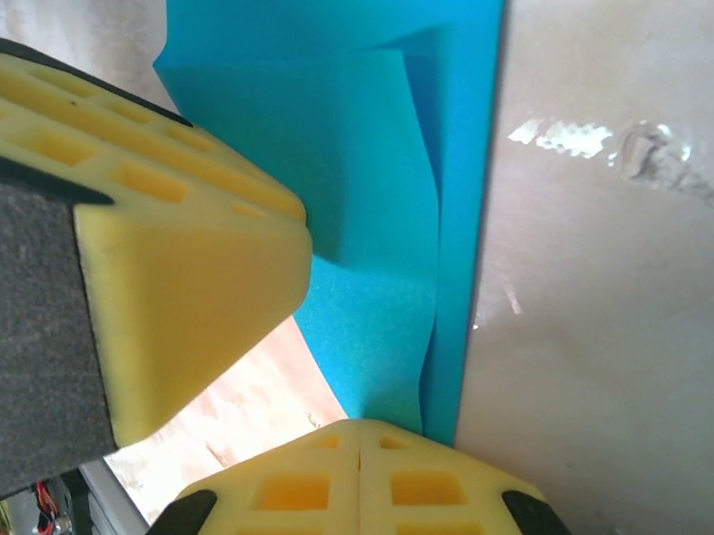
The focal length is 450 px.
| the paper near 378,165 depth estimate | 8 centimeters |
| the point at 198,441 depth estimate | 15 centimeters |
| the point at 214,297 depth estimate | 6 centimeters |
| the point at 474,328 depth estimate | 7 centimeters |
